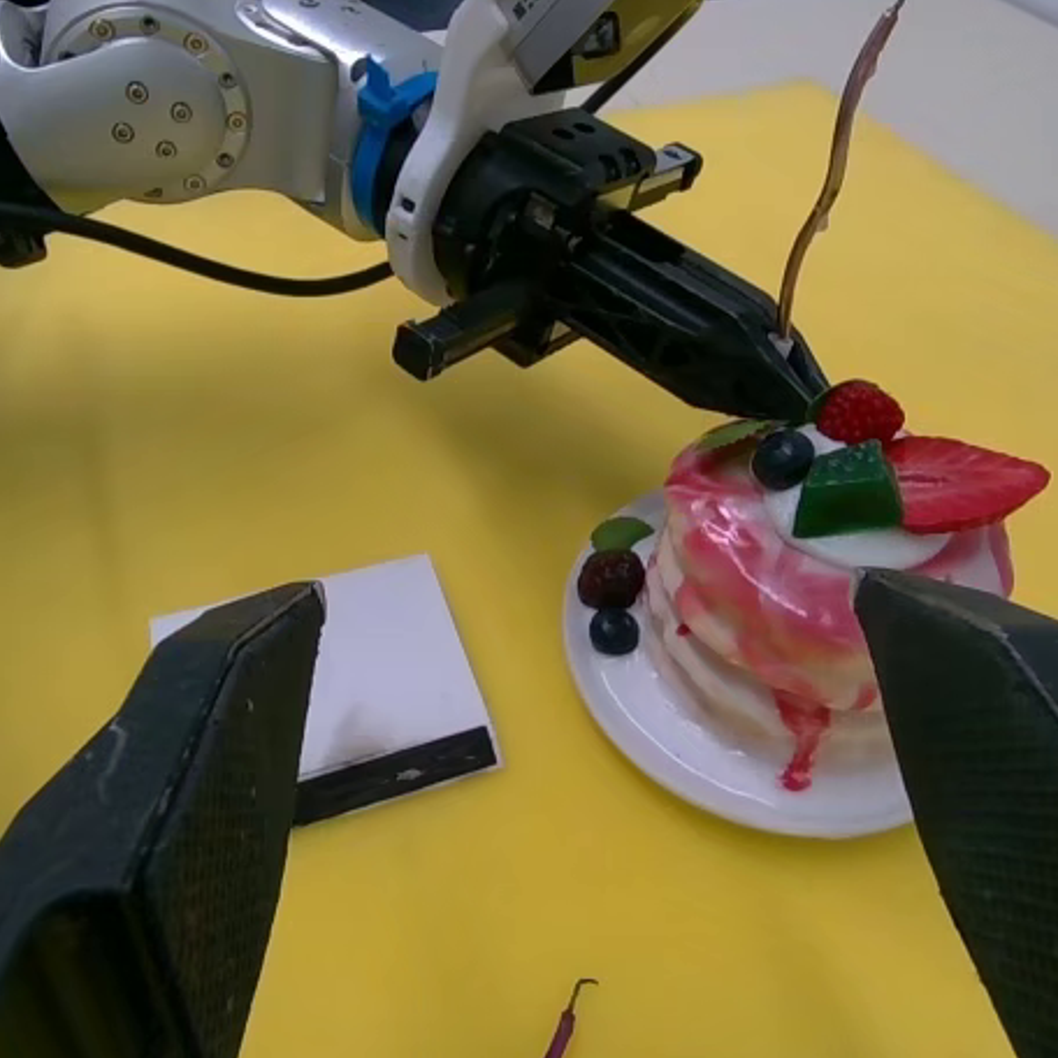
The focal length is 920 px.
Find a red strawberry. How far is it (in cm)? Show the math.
Pixel: (957, 483)
Edge pixels: (899, 484), (1045, 484)
Apparent size = 1045 - 899 = 146 px
True size ≈ 3.2 cm
Distance from the camera = focal length · true size / apparent size = 920 · 3.2 / 146 = 20.2 cm
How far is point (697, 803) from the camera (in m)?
0.225
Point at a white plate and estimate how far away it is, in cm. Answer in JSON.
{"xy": [646, 720], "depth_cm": 23.8}
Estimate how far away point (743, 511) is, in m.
0.210
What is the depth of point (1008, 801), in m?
0.073
